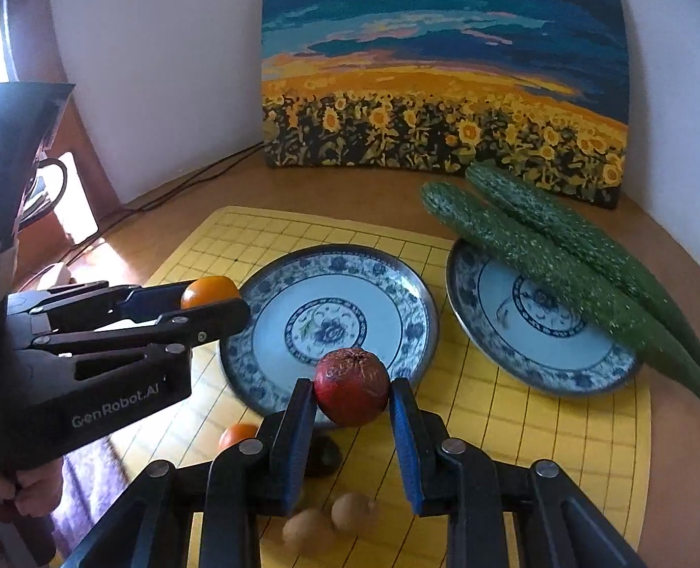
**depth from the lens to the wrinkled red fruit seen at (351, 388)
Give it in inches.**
Looks like 3.9in.

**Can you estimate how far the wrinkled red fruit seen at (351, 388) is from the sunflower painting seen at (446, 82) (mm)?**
Best guess: 356mm.

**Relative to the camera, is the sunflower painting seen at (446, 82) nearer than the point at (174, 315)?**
No

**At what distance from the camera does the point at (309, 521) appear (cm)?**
I'd estimate 11.3cm.

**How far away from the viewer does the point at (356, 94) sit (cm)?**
Maybe 33.9cm.

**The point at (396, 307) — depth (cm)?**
I'd say 21.6cm.

